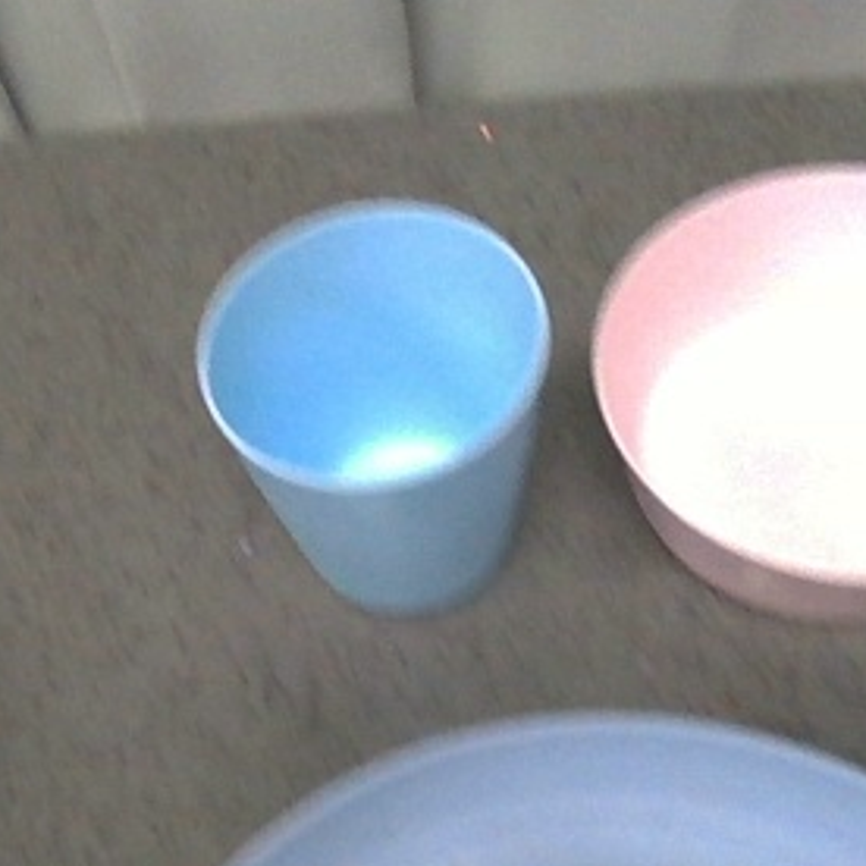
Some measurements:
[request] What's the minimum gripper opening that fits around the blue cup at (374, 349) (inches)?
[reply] 3.0 inches
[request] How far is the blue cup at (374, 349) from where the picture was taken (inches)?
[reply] 12.3 inches
